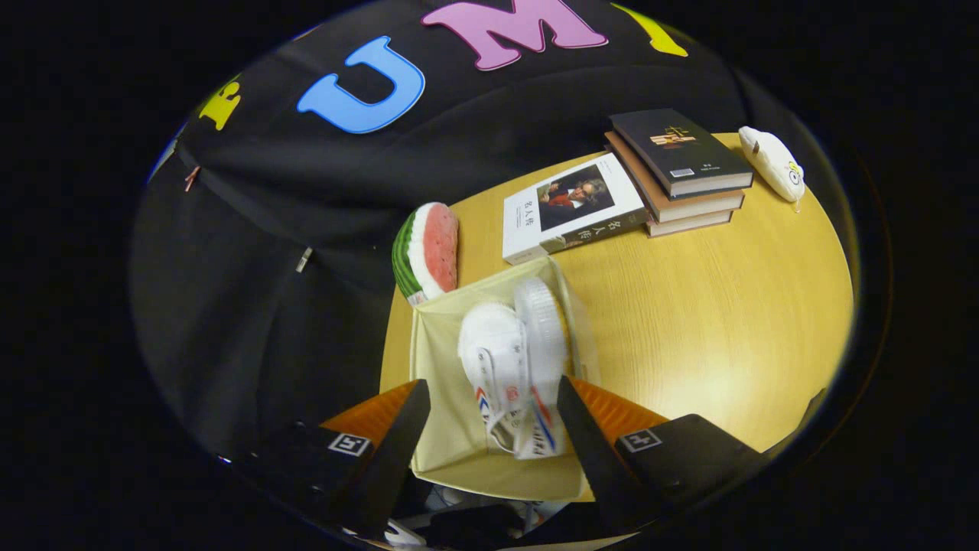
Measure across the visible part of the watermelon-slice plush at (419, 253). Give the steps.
Actual size ≈ 14.6 cm
Edge pixels: (391, 253), (456, 254)
Size in pixels = √((456 − 391)² + (254 − 253)²) = 65 px
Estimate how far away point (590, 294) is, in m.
0.39
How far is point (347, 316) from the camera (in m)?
0.93
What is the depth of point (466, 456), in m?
0.29
